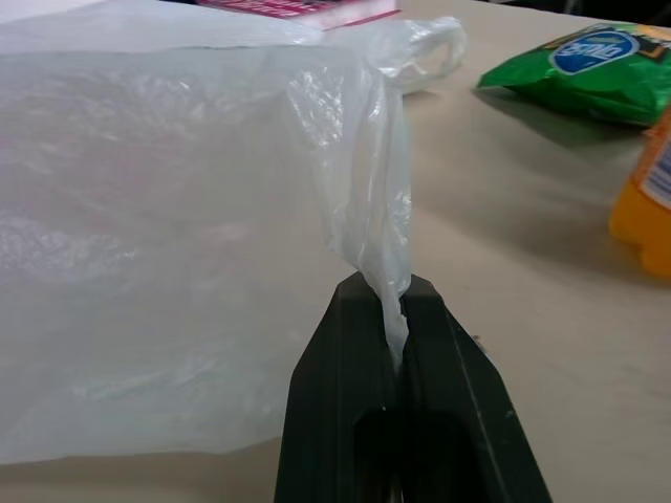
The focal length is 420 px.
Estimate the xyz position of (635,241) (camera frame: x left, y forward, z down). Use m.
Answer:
(-0.133, 0.182, -0.005)

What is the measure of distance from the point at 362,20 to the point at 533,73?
32.4 cm

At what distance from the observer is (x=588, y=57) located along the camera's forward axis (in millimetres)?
276

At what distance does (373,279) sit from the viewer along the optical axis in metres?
0.076

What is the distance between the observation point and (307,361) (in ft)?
0.209

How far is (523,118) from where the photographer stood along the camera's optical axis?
286mm

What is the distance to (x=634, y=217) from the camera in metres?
0.179

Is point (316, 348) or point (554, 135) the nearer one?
point (316, 348)

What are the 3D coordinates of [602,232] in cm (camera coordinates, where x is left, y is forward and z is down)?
(-12.4, 19.1, -1.0)

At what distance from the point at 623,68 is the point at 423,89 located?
5.16 inches

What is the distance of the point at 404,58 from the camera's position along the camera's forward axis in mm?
274

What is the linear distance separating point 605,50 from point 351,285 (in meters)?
0.303

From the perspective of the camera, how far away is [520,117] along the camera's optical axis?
288mm

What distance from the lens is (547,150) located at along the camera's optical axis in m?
0.251

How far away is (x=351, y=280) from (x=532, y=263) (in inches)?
4.96

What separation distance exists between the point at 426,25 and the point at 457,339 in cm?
29.4

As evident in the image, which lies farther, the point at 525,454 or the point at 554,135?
the point at 554,135

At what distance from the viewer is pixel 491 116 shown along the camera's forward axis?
0.288 meters

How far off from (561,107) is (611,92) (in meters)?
0.039

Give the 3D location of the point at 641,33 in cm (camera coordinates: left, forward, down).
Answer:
(-21.1, 28.2, -15.2)
